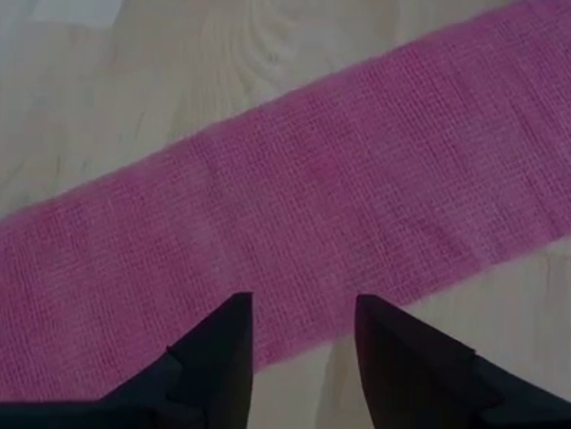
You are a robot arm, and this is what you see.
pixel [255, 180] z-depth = 19 cm
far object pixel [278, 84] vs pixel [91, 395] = pixel [278, 84]
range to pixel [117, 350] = 17 cm
